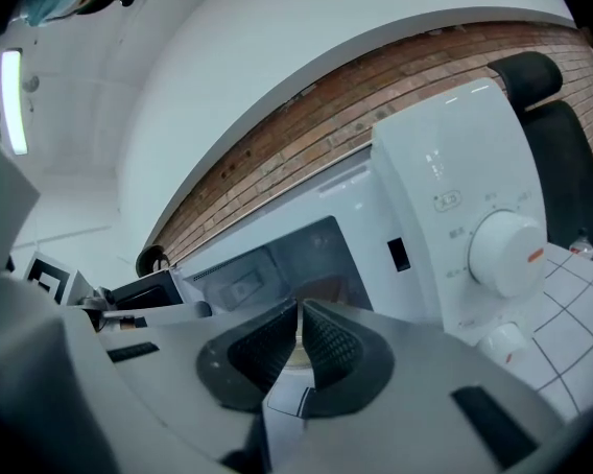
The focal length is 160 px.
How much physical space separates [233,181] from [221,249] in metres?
0.671

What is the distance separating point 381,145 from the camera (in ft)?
0.205

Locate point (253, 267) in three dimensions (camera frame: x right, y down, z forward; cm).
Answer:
(-12.1, 8.7, 43.2)

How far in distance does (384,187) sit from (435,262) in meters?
0.052

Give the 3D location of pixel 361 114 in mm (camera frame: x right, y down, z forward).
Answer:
(225, -415, 425)

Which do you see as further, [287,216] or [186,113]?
[186,113]

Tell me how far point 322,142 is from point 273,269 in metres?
0.471

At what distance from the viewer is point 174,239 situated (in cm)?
117.1

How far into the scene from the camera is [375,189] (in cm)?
9.3

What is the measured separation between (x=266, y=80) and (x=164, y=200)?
3.075 ft

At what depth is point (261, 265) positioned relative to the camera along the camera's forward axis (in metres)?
0.451

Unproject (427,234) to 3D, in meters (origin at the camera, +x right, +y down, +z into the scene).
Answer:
(0.061, 0.000, 0.061)

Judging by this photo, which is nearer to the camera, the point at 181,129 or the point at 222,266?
the point at 222,266

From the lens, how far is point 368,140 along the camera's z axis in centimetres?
44.3

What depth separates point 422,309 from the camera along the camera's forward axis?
0.096m

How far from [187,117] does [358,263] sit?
979 millimetres

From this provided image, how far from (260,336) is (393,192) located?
104mm

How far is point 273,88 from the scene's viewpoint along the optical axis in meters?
0.394

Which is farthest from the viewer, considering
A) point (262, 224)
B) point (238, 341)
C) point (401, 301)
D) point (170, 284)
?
point (170, 284)

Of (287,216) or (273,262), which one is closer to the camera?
(287,216)

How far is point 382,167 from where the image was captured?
0.247 feet

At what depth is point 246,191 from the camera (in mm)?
705

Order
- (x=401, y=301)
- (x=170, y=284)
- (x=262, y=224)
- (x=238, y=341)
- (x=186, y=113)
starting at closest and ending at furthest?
(x=238, y=341)
(x=401, y=301)
(x=262, y=224)
(x=170, y=284)
(x=186, y=113)
